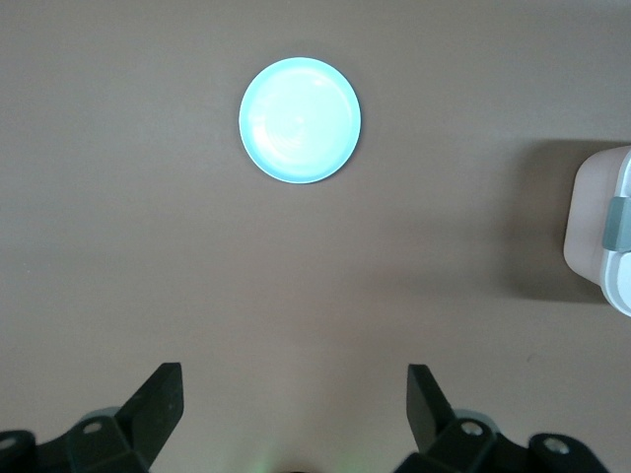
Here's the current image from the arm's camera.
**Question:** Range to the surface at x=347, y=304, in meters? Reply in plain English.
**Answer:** The estimated depth of the surface at x=347, y=304 from the camera is 0.645 m.

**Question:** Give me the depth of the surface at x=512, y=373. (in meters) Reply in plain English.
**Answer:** The surface at x=512, y=373 is at a depth of 0.653 m.

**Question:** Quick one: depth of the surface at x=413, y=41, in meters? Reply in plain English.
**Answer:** From where the picture was taken, the surface at x=413, y=41 is about 0.569 m away.

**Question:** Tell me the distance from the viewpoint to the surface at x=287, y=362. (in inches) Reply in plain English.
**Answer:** The surface at x=287, y=362 appears at a camera distance of 26.4 in.

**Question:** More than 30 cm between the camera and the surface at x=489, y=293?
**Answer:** Yes

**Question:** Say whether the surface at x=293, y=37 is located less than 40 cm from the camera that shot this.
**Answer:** No

